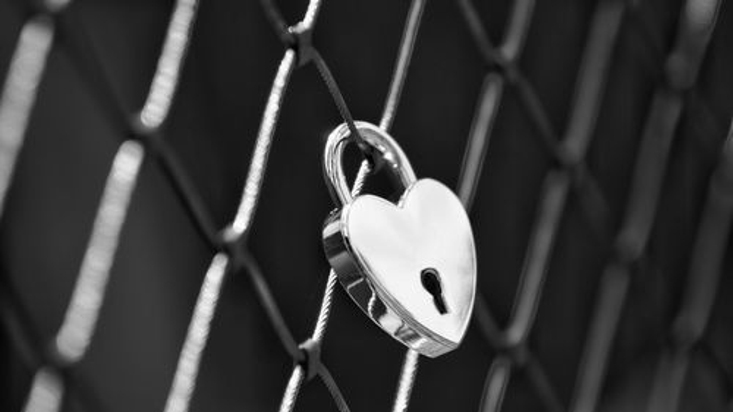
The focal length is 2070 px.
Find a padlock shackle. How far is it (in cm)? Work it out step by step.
Pixel: (376, 142)
Endpoints: (324, 163), (403, 153)
Apparent size = √((403 − 324)² + (163 − 153)²) = 80 px
True size ≈ 1.7 cm
Distance from the camera = focal length × true size ÷ apparent size = 2070 × 1.7 ÷ 80 = 44.0 cm
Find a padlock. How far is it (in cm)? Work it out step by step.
Pixel: (402, 248)
Endpoints: (340, 125), (449, 351)
Apparent size = √((449 − 340)² + (351 − 125)²) = 251 px
True size ≈ 5.2 cm
Distance from the camera = focal length × true size ÷ apparent size = 2070 × 5.2 ÷ 251 = 42.9 cm
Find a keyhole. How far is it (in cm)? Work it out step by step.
Pixel: (434, 288)
Endpoints: (425, 269), (444, 313)
Apparent size = √((444 − 425)² + (313 − 269)²) = 48 px
True size ≈ 1.0 cm
Distance from the camera = focal length × true size ÷ apparent size = 2070 × 1.0 ÷ 48 = 43.1 cm
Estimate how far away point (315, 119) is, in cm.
64.2
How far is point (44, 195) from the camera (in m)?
0.566
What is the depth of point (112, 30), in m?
0.582
